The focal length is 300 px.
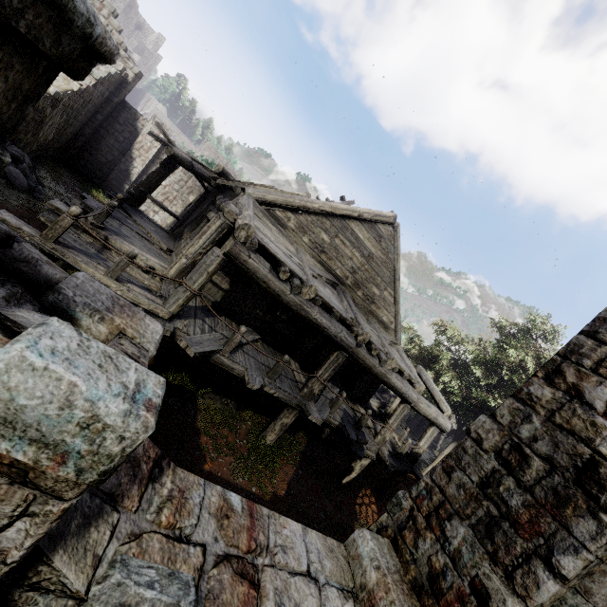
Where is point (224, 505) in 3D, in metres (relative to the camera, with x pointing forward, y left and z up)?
(2.40, 0.63, -1.60)

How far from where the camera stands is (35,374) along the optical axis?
83cm

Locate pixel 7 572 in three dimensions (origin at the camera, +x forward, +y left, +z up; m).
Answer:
(1.07, 1.05, -0.95)

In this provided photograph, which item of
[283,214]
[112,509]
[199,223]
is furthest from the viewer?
[199,223]

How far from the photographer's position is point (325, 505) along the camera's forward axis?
9156mm

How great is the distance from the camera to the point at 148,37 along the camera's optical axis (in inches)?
2886

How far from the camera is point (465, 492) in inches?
126

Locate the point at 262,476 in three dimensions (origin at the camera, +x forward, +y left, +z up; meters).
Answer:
(8.16, 1.11, -4.66)

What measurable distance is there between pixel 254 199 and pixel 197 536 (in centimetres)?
810

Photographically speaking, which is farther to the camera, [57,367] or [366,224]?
[366,224]

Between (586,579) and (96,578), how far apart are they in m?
3.63

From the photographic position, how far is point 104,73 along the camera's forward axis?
647 inches

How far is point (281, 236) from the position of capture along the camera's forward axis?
9125 millimetres

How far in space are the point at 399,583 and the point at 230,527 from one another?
1.88 metres

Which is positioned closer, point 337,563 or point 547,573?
point 547,573

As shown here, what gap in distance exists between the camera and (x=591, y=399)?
9.63 ft

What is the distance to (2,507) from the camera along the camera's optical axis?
95cm

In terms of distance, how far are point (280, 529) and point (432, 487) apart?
1.85 meters

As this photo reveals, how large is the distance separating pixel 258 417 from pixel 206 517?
28.5 ft

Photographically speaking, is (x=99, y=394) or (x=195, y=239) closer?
(x=99, y=394)

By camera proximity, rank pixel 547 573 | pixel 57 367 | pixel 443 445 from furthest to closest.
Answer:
1. pixel 443 445
2. pixel 547 573
3. pixel 57 367

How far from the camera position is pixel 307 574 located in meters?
2.57

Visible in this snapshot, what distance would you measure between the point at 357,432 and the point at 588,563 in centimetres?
813
